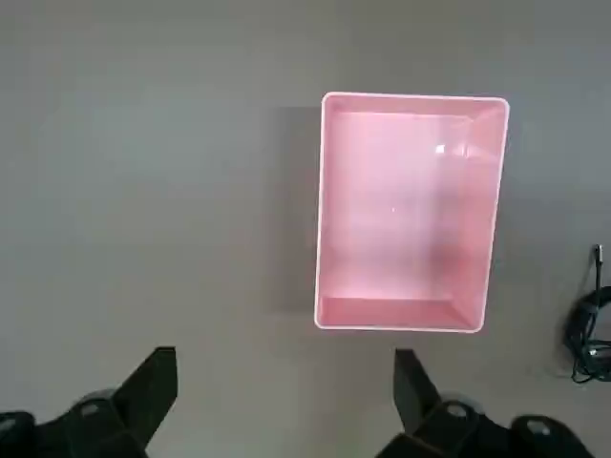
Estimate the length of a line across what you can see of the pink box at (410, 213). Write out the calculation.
Actual size ≈ 32.7 cm
Endpoints: (407, 330), (415, 95)
Size in pixels = √((415 - 407)² + (330 - 95)²) = 235 px
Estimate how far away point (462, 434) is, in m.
0.09
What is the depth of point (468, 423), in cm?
9.0
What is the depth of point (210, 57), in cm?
55.2
